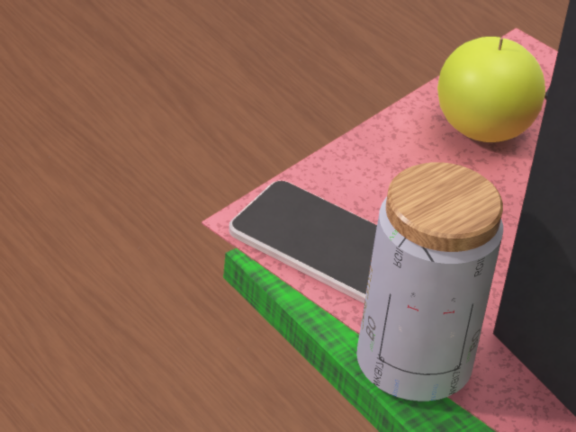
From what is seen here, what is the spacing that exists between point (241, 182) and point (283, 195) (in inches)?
44.20

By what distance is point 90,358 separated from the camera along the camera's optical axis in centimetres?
219.0

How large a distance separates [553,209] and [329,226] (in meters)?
0.21

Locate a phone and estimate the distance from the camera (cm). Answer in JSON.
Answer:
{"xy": [310, 236], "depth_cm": 131.3}

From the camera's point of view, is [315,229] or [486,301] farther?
[315,229]

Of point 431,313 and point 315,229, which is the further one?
point 315,229

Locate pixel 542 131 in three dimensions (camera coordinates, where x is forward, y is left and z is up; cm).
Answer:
(114.5, -16.1, 5.3)

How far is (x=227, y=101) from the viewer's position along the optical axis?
2.60 metres

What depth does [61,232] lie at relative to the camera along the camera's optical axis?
2.36 meters

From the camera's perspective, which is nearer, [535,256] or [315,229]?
[535,256]

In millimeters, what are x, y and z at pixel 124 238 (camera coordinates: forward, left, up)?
(2359, 213, -29)

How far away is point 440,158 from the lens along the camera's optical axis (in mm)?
1408

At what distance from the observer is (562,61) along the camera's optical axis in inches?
43.53

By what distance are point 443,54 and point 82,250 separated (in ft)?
2.30

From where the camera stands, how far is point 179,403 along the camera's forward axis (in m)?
2.15

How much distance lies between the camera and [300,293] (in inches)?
50.41

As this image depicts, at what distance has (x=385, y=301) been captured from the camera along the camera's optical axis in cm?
116.2

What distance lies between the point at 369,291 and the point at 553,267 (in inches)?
4.76
